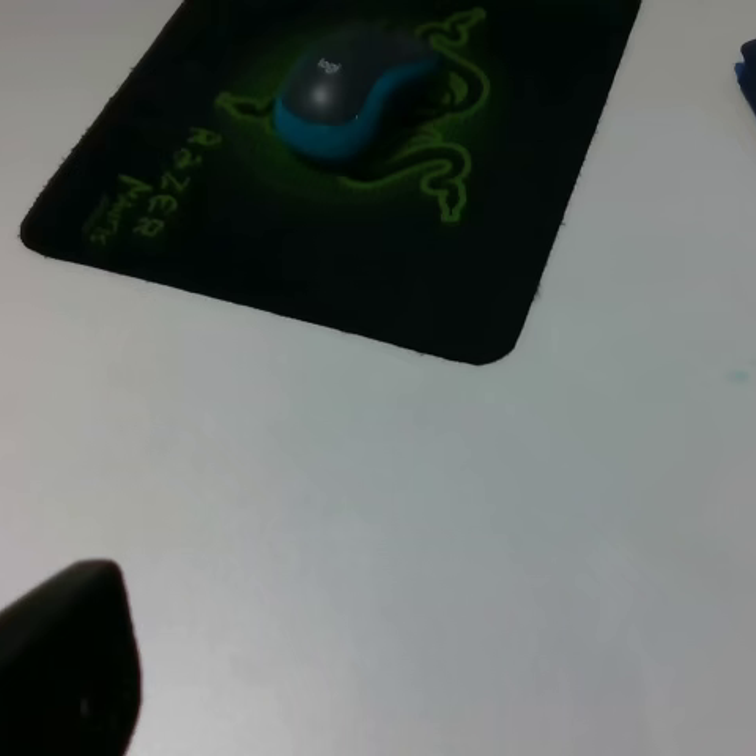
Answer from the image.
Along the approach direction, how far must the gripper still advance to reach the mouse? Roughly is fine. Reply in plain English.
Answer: Something like 0.37 meters.
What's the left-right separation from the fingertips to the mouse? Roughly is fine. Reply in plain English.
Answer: For the mouse: 0.07 meters left.
